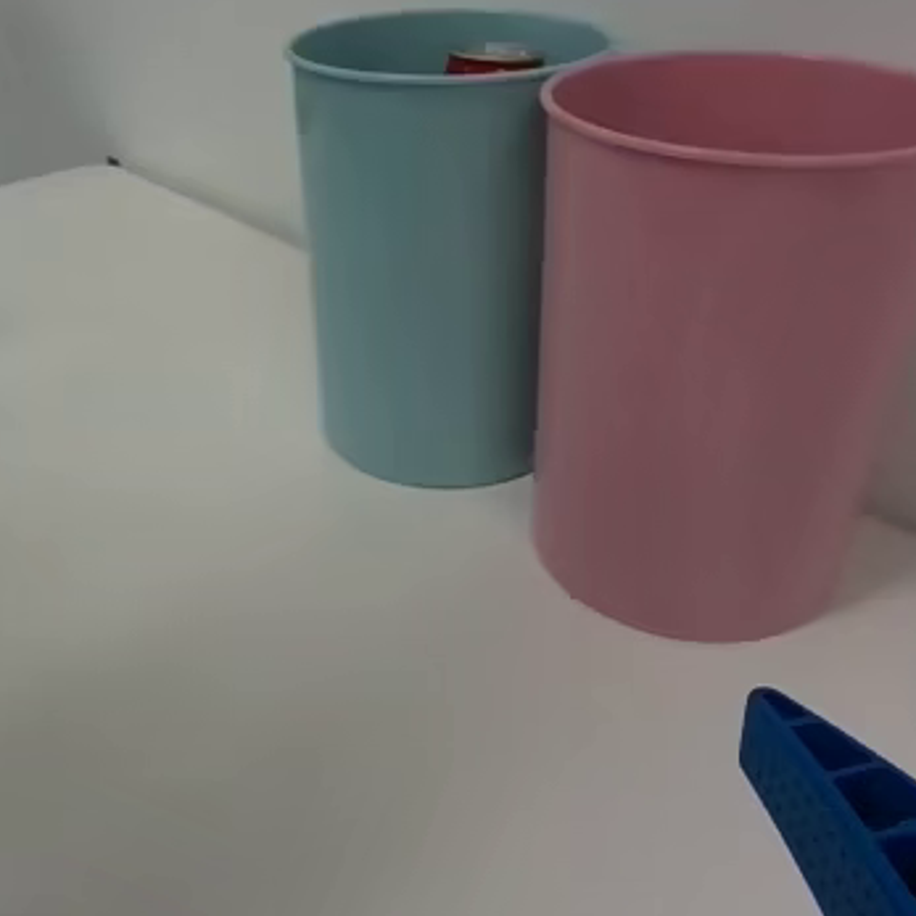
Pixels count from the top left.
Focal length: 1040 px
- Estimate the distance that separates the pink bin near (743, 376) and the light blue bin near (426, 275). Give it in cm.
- 16.5cm
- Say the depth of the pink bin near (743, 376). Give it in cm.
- 38.8cm
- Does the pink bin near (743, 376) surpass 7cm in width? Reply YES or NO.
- YES
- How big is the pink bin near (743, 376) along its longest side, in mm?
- 263mm
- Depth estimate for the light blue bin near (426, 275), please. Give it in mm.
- 499mm
